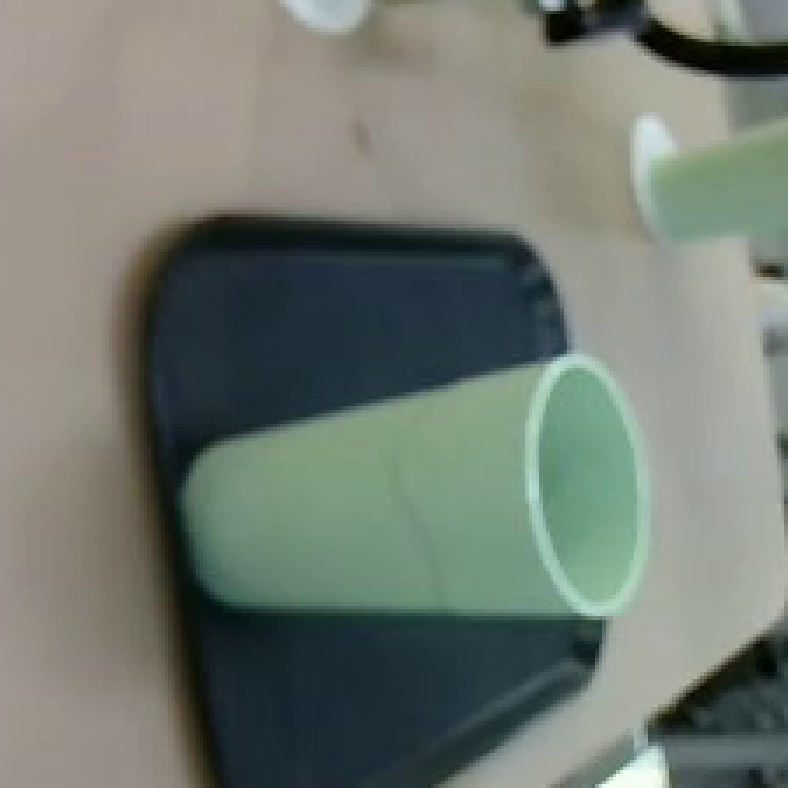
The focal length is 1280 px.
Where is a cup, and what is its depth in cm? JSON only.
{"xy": [485, 495], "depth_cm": 39.0}
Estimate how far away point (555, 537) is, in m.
0.463
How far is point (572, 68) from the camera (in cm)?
82.4
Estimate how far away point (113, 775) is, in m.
0.433
